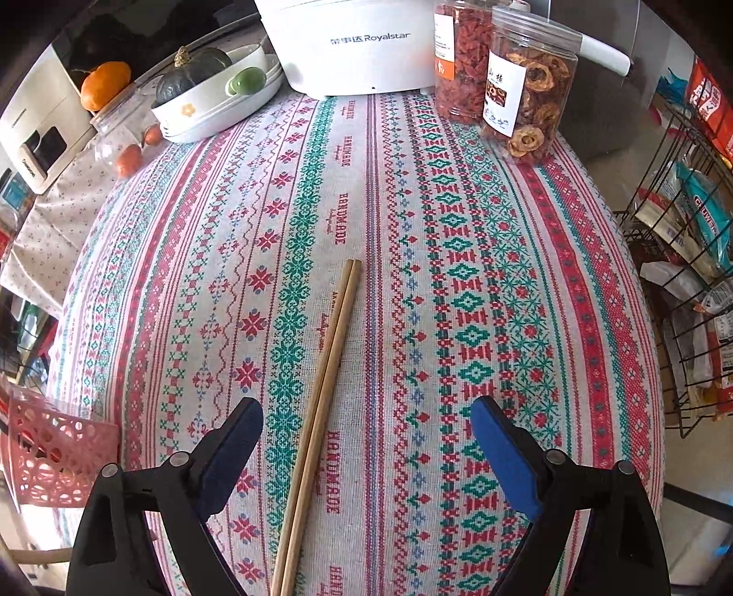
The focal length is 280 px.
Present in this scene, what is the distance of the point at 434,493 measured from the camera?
0.105 meters

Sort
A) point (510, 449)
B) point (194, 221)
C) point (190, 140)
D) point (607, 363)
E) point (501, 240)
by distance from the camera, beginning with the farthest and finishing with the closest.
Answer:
point (190, 140) → point (194, 221) → point (501, 240) → point (607, 363) → point (510, 449)

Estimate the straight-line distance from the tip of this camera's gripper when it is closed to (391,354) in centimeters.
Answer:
2.4

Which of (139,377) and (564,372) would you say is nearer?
(564,372)

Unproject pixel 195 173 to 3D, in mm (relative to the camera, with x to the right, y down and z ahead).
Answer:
(-172, -149, 214)

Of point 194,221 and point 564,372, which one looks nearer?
point 564,372

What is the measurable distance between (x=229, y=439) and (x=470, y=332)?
0.364 ft

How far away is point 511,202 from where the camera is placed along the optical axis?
0.152 meters

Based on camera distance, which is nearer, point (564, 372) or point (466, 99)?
point (564, 372)

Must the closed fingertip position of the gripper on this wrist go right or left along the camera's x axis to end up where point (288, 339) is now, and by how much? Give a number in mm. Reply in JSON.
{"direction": "left", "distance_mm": 42}

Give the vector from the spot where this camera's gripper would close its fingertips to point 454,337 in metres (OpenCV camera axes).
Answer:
(0.040, -0.030, 0.000)

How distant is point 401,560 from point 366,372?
94 millimetres

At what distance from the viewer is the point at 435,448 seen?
0.113 meters

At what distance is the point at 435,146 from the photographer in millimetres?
179

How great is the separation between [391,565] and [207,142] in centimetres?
39.5

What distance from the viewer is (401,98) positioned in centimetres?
20.7

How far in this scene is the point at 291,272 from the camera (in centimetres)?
15.6

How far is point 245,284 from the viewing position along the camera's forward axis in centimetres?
15.7

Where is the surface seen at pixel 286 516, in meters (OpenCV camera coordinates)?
(-0.039, 0.091, 0.106)

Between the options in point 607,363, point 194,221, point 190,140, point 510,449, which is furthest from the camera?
point 190,140

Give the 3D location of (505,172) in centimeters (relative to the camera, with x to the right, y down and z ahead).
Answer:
(9.7, -10.7, 16.2)

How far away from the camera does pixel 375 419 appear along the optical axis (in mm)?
122

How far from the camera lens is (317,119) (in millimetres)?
210

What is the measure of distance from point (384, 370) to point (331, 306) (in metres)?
0.043

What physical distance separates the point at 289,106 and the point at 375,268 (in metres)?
0.239

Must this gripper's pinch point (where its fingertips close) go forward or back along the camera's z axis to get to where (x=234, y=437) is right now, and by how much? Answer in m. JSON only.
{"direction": "back", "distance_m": 0.054}

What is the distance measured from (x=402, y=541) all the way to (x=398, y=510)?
1.6 centimetres
